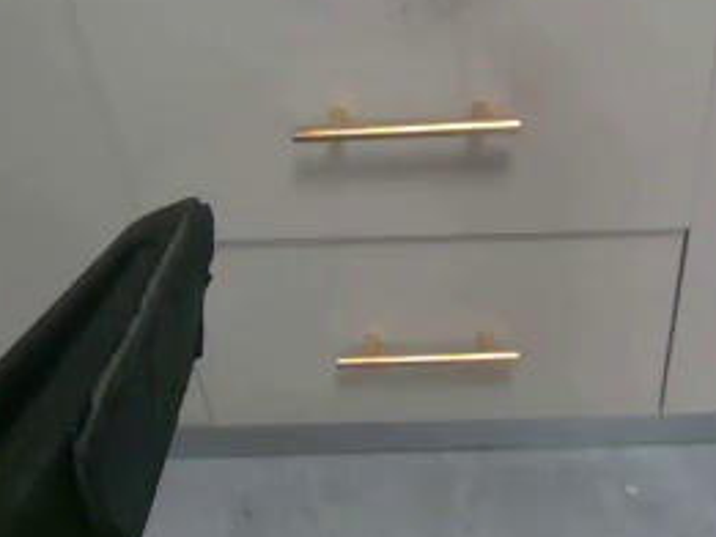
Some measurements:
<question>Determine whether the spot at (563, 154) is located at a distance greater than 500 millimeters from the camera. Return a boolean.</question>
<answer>true</answer>
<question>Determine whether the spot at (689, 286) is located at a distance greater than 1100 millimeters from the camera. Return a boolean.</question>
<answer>false</answer>
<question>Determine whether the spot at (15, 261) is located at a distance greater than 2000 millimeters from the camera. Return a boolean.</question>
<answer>false</answer>
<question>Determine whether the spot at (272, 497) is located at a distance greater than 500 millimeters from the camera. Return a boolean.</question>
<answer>true</answer>
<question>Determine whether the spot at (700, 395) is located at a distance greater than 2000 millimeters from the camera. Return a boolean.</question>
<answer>false</answer>
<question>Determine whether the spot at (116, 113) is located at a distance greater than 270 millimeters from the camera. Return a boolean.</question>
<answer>true</answer>
